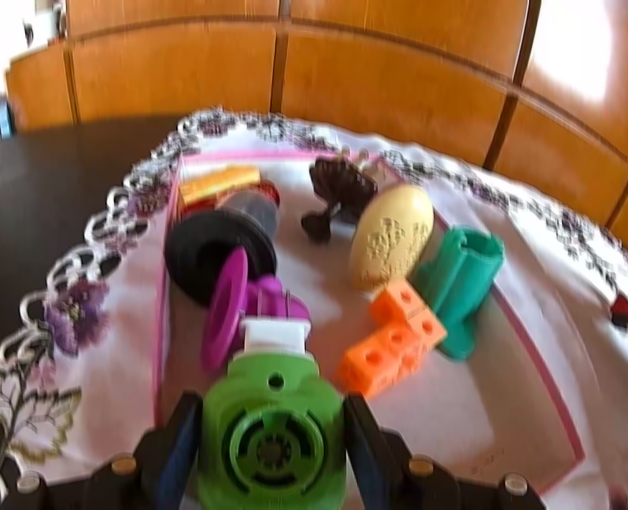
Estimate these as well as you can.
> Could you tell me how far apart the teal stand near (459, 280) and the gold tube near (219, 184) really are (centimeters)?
Approximately 16.9 cm
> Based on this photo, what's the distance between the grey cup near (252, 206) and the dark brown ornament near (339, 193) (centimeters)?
Approximately 6.9 cm
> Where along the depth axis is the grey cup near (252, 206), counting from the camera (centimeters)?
Approximately 17.7 cm
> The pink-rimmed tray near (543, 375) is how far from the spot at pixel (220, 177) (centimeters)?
Approximately 24.3 cm
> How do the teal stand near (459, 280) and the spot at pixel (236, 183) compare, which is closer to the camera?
The teal stand near (459, 280)
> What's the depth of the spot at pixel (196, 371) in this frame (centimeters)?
Approximately 14.1 cm
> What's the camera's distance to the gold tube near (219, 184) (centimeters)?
Approximately 23.1 cm
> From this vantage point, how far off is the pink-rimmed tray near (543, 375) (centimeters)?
Approximately 13.8 cm
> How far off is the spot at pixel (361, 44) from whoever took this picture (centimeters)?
Approximately 42.6 cm
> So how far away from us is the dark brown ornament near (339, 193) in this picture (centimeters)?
Approximately 22.2 cm
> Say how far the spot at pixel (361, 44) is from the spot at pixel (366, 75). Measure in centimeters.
Approximately 5.0 cm
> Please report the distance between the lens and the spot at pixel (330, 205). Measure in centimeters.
Approximately 23.2 cm
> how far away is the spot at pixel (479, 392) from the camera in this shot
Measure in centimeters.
Approximately 15.6 cm
